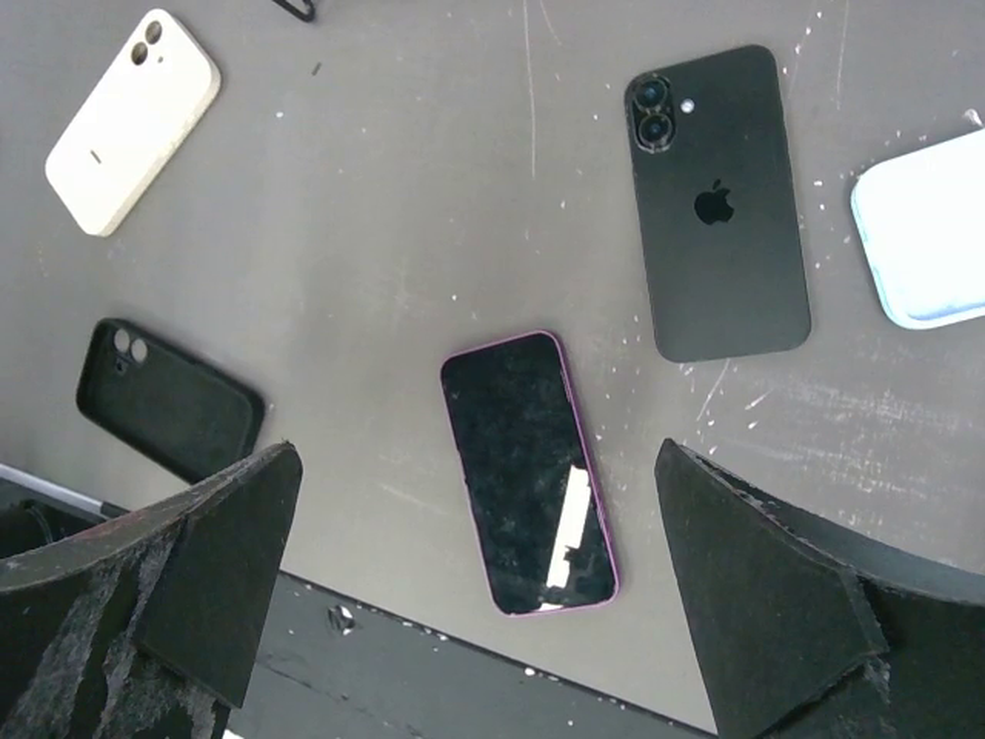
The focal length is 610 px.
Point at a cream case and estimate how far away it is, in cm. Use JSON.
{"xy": [131, 100], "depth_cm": 40.4}
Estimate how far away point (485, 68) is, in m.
0.334
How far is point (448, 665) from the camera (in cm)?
34.6
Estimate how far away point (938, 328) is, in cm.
26.8
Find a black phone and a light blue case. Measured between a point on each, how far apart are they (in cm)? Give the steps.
Black phone: pixel (716, 224), depth ≈ 29.2 cm
Light blue case: pixel (924, 231), depth ≈ 26.6 cm
Difference across the image ≈ 8.4 cm
Depth difference = 29.2 - 26.6 = 2.6 cm
Total distance = √(difference across the image² + depth difference²) = √(8.4² + 2.6²) = 8.8 cm
